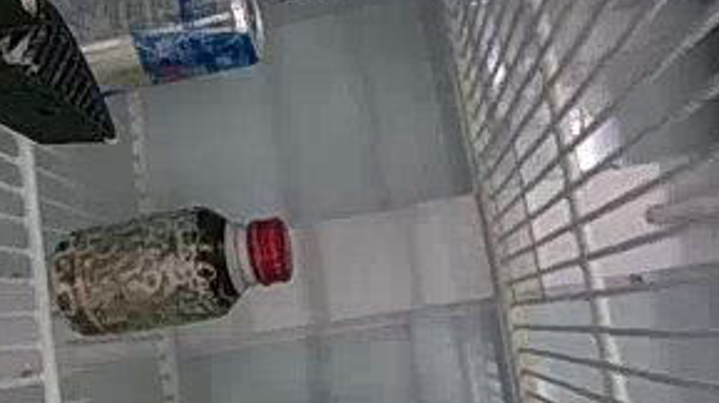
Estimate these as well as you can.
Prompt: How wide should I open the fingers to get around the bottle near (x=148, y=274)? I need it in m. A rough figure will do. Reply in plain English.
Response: The real-world width of the bottle near (x=148, y=274) is close to 0.06m.

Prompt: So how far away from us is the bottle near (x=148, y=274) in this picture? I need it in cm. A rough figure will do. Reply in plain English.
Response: The bottle near (x=148, y=274) appears at a camera distance of 29cm.

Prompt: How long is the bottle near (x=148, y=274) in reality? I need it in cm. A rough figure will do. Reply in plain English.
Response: The maximum extent of the bottle near (x=148, y=274) is roughly 13cm.

